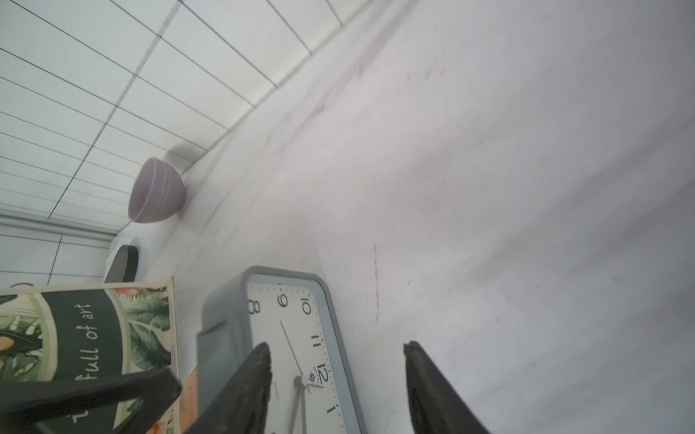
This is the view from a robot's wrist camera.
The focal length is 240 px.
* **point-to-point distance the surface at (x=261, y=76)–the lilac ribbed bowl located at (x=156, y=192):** 25.0 centimeters
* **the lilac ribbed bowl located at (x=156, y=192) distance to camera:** 40.6 centimeters
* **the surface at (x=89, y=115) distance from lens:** 39.8 centimeters
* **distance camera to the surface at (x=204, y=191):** 42.7 centimeters
